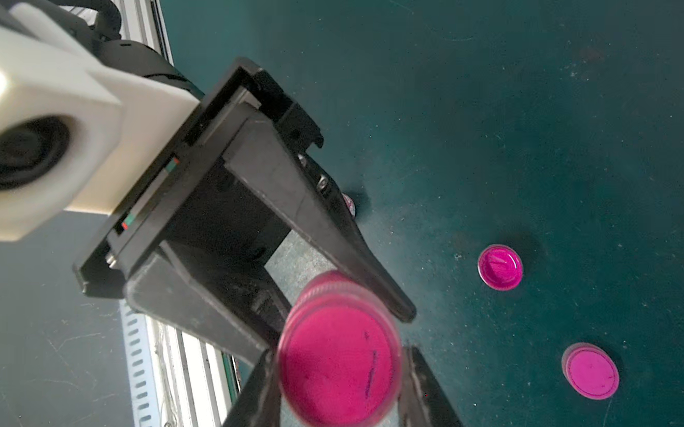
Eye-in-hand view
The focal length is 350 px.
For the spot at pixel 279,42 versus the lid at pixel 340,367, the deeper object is the spot at pixel 279,42.
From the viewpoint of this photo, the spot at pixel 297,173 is 120 millimeters away.
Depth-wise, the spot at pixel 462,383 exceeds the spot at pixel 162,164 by 189 millimeters.
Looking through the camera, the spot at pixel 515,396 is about 301 millimeters away.
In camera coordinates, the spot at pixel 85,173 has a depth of 83 millimeters.
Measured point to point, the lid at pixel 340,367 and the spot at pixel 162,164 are 90 millimeters apart.
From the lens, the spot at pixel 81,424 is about 459 millimeters away.
